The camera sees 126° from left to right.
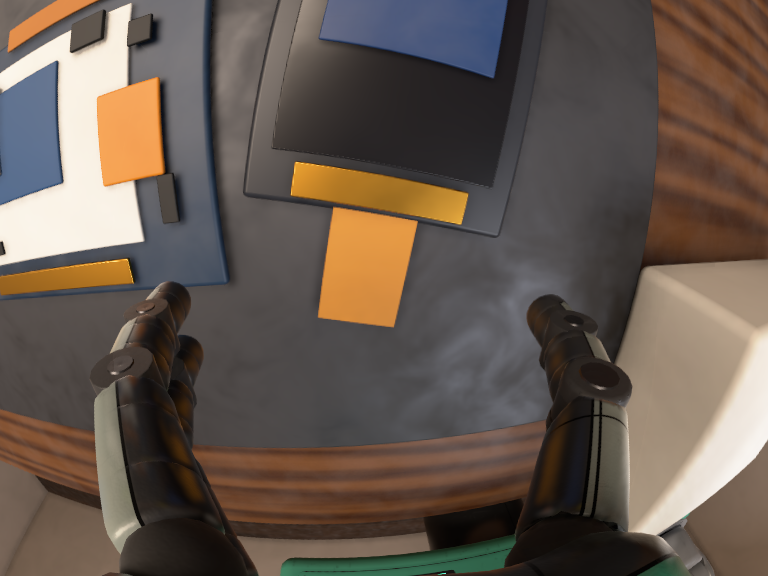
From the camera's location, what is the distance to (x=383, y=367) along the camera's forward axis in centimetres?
24.9

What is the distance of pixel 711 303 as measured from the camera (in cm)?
16.5

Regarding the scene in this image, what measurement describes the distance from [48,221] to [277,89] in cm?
19.5

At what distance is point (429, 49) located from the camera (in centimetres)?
15.8

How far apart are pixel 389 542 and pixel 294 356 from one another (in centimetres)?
194.9

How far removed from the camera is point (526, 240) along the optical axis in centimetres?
22.1

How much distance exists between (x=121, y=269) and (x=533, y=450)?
1.356ft

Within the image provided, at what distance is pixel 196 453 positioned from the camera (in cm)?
28.8

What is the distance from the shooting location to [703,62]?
17.9 cm

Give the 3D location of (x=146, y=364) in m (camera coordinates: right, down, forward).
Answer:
(-0.053, 0.017, 0.065)

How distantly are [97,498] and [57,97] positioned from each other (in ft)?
8.471

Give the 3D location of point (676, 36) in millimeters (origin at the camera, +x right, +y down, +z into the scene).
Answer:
(258, -222, 171)

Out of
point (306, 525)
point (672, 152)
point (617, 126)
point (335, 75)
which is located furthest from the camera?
point (306, 525)

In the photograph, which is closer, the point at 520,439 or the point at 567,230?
the point at 567,230

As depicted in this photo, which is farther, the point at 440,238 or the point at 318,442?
the point at 318,442

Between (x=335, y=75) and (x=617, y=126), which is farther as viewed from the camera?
(x=617, y=126)

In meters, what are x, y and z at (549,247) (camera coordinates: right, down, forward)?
(0.116, -0.028, 0.224)

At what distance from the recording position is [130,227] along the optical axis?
7.06 inches

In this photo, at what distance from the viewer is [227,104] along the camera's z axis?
170 mm

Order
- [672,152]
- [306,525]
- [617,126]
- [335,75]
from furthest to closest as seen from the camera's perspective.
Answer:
[306,525], [672,152], [617,126], [335,75]

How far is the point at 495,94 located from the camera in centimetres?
17.3

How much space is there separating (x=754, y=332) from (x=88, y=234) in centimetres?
43.9

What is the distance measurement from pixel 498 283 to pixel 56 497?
319.7 centimetres
